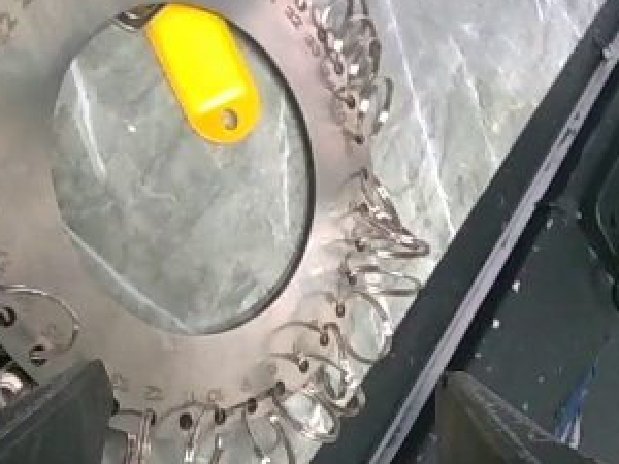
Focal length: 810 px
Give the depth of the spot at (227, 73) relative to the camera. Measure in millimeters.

225 mm.

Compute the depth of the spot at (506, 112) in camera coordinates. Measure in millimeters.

329 mm.

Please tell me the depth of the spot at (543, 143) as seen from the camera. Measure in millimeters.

348 mm.

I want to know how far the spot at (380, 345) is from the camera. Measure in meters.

0.264 m.

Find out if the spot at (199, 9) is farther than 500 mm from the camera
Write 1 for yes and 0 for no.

0

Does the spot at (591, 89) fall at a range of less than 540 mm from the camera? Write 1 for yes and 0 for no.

1

